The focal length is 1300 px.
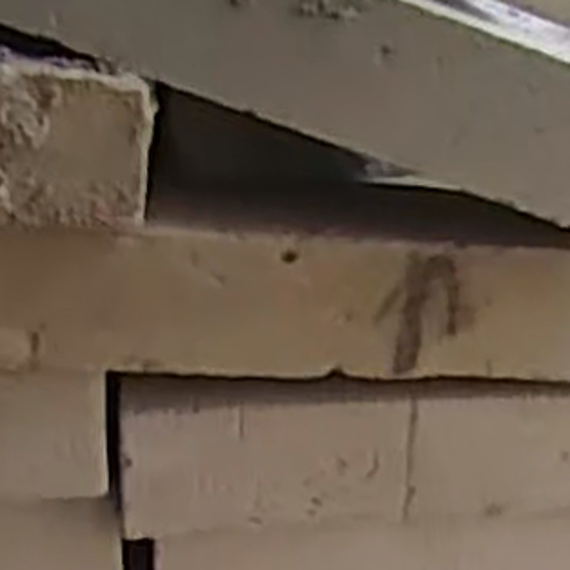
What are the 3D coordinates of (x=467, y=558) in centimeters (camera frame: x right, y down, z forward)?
(13.9, 20.7, 99.3)

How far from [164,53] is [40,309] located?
180 mm

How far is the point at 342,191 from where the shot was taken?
91.4 centimetres

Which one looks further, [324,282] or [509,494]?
[509,494]

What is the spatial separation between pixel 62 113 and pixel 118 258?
0.100 m

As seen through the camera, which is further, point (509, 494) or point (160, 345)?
point (509, 494)

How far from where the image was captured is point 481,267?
34.48 inches

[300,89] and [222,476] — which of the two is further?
[222,476]

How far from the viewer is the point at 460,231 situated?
88.0 cm

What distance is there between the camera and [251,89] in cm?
79.4

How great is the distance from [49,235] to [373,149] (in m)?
0.206

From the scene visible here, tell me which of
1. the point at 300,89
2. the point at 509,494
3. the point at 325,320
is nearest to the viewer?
the point at 300,89

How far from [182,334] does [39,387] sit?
10.1cm

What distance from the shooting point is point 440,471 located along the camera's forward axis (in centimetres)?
95.3

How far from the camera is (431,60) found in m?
0.784

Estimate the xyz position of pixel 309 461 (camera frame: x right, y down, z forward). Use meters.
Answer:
(0.018, 0.125, 0.932)

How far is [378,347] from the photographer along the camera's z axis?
88.7 cm

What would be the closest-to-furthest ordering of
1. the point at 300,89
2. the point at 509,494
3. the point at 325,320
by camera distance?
the point at 300,89 → the point at 325,320 → the point at 509,494

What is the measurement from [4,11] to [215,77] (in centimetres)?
13.3

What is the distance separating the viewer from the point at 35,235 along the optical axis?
0.806m

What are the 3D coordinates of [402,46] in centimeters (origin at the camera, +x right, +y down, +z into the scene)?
(7.1, -14.5, 78.3)

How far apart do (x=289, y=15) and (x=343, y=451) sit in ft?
1.052

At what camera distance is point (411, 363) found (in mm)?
894
